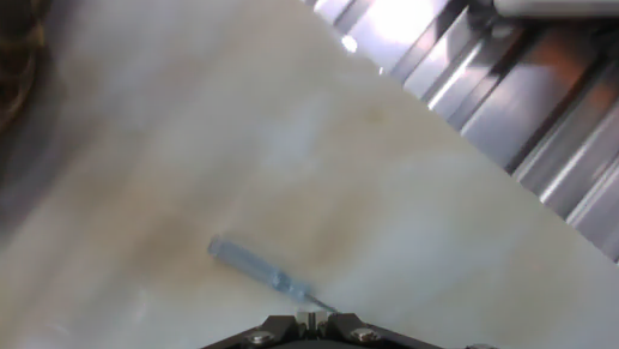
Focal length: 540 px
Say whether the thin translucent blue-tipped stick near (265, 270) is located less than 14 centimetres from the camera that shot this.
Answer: No.
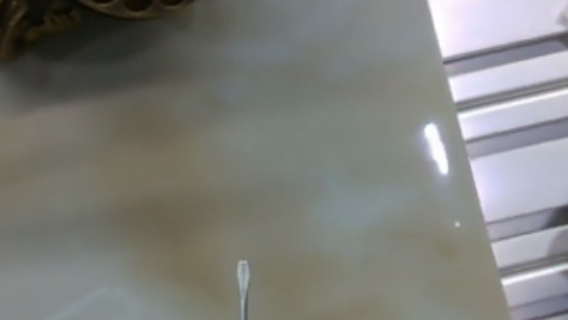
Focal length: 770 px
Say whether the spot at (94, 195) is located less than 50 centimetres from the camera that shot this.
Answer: Yes.
